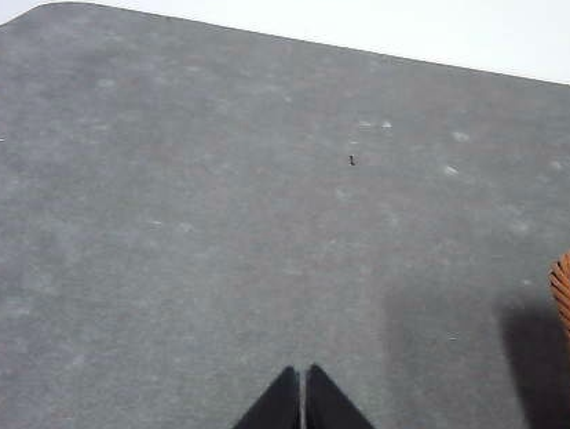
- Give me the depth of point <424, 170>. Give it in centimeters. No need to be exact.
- 49 centimeters
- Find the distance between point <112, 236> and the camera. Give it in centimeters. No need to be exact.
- 36 centimeters
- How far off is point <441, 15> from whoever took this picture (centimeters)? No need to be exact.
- 70 centimeters
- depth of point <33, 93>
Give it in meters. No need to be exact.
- 0.51 meters
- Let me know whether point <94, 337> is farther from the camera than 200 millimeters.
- yes
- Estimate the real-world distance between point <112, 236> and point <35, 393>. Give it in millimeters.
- 117 millimeters
